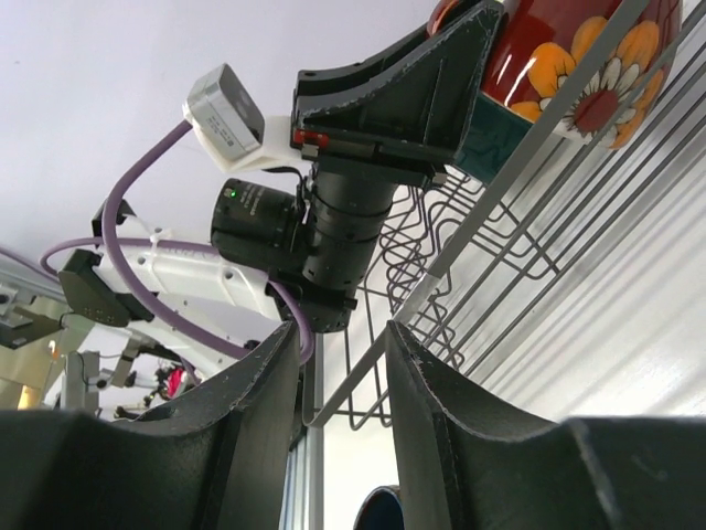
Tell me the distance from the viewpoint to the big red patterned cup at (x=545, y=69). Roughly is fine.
About 22 cm
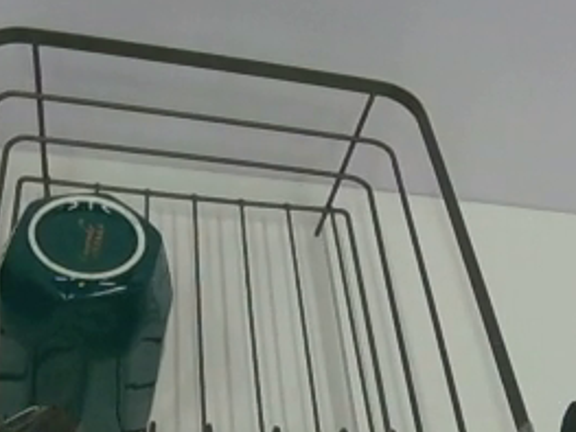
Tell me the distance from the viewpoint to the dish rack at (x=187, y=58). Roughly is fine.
About 50 cm
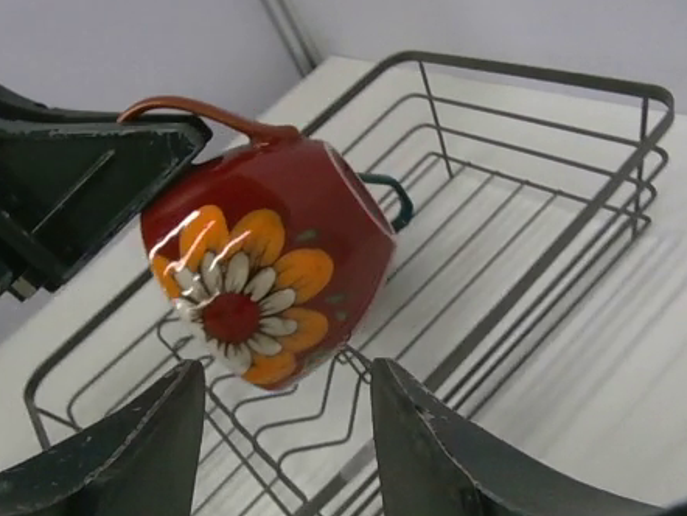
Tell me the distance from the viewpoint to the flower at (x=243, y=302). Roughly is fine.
About 24 cm
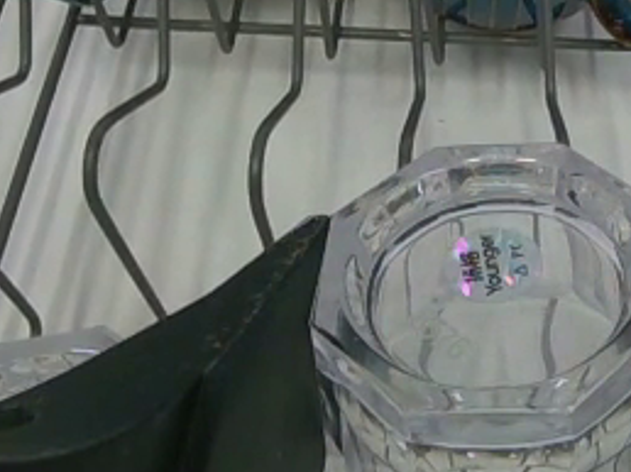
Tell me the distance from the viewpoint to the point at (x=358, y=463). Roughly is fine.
About 13 cm
